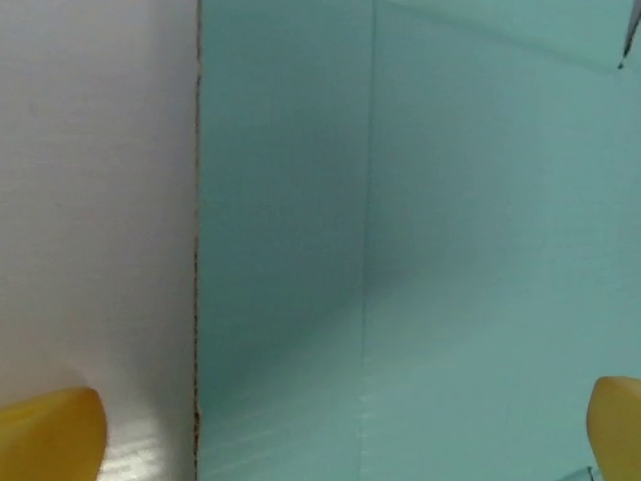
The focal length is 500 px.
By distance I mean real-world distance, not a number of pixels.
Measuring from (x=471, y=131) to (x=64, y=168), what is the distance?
0.105 meters

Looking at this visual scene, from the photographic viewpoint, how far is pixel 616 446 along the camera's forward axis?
0.275ft

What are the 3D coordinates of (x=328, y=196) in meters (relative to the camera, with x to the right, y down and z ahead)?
(0.002, -0.011, 0.119)

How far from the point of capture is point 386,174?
5.00 inches

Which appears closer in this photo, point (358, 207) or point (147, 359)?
point (147, 359)

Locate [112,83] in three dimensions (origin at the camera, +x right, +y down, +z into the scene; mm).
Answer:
(-39, -29, 92)

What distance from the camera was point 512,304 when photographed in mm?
158

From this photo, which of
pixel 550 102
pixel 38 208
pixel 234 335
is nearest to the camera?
pixel 38 208

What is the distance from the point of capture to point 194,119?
101 mm

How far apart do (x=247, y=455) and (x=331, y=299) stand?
4.0cm

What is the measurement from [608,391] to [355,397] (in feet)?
0.202

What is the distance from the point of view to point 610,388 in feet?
0.279

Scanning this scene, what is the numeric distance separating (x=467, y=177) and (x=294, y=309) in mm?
65

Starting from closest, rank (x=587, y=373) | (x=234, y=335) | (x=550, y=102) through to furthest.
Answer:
1. (x=234, y=335)
2. (x=550, y=102)
3. (x=587, y=373)

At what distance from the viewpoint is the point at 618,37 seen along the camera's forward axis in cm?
17.3

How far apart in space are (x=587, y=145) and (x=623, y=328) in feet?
0.252

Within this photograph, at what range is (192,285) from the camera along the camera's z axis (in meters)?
0.104

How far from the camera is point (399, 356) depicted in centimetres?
13.5

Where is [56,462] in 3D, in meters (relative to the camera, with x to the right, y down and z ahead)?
(-0.043, 0.036, 0.082)

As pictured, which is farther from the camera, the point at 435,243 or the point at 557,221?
the point at 557,221

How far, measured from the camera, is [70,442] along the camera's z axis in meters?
0.085

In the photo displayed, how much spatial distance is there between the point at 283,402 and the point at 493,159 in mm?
92
